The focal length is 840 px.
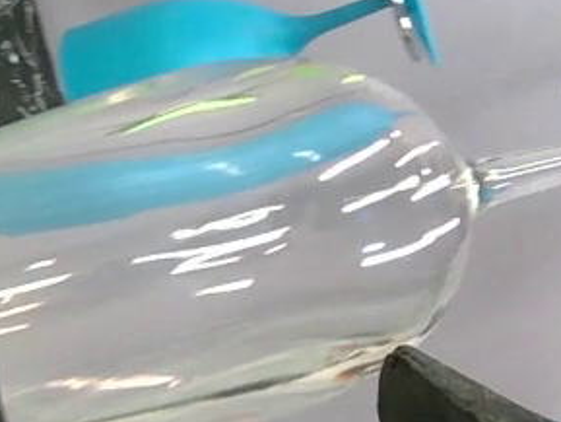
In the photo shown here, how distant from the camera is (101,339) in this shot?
132mm

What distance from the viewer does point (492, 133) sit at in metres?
0.637

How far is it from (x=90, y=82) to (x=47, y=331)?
0.945 ft

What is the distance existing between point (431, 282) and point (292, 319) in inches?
1.12

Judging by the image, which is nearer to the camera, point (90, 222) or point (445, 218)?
point (90, 222)

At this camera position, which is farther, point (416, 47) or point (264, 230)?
point (416, 47)

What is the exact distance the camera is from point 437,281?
0.518 feet

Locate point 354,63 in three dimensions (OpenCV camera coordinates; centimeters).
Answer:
(5.3, -11.1, 65.9)

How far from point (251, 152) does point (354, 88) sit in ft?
0.086

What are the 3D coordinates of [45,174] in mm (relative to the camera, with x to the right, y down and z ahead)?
(-38, -6, 133)

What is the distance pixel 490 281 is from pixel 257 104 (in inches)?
21.48

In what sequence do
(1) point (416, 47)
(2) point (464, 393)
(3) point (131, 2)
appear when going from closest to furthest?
(2) point (464, 393), (1) point (416, 47), (3) point (131, 2)

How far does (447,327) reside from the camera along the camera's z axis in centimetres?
68.6

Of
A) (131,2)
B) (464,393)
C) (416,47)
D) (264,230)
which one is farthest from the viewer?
(131,2)

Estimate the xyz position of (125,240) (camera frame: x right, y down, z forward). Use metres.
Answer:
(-0.025, 0.005, 0.133)

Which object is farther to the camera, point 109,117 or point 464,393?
point 109,117

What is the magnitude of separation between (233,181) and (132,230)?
19 millimetres

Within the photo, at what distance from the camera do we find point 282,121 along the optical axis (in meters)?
0.148

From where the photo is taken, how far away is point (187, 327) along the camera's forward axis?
0.450ft

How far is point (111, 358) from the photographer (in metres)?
0.133

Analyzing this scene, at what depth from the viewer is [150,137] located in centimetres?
14.0

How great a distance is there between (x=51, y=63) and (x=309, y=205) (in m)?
0.606

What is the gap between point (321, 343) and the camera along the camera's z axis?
0.148m
